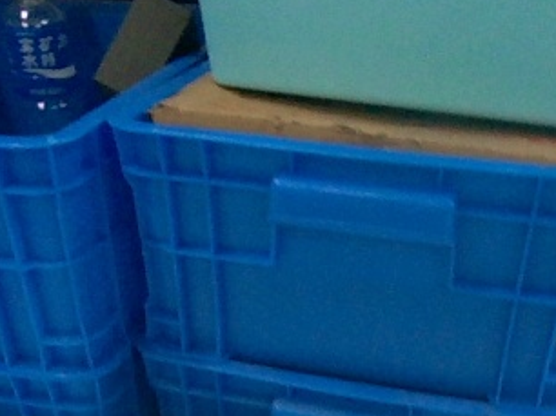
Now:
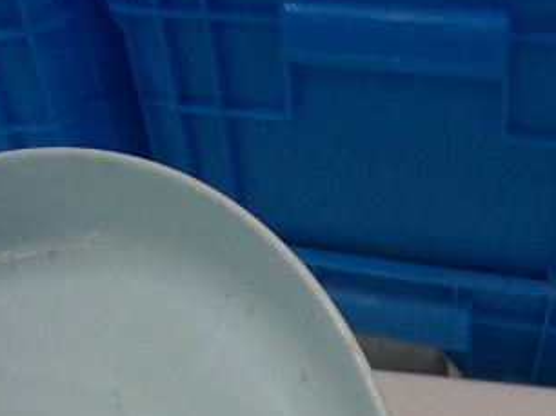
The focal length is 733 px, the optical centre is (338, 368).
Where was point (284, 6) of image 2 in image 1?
[274, 181]
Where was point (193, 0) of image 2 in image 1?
[196, 169]
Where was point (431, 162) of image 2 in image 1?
[391, 304]
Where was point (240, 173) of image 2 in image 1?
[226, 305]
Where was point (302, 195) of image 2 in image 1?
[279, 325]
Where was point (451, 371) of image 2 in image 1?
out of view
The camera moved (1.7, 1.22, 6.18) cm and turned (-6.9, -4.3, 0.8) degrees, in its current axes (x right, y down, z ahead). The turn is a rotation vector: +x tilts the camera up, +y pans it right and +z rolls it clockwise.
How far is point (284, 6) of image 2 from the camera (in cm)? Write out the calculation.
In image 1: (274, 181)
Lens distortion: small
Corrected for the turn = (274, 181) rotated by (6.9, 4.3, -0.8) degrees = (324, 85)
Parallax in y = 85 − 6 = 79 px
Pixels from centre = 85 − 368 = -283 px
Depth = (focal length × move down − pixels from centre × move ahead) ÷ parallax = (733 × 1.22 − (-283) × 6.18) ÷ 79 = (894.26 − (-1748.94)) ÷ 79 = 2643.2 ÷ 79 = 33.5 cm
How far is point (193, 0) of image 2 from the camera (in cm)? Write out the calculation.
In image 1: (196, 169)
Lens distortion: small
Corrected for the turn = (196, 169) rotated by (6.9, 4.3, -0.8) degrees = (244, 75)
Parallax in y = 75 − 0 = 75 px
Pixels from centre = 75 − 368 = -293 px
Depth = (focal length × move down − pixels from centre × move ahead) ÷ parallax = (733 × 1.22 − (-293) × 6.18) ÷ 75 = (894.26 − (-1810.74)) ÷ 75 = 2705 ÷ 75 = 36.1 cm
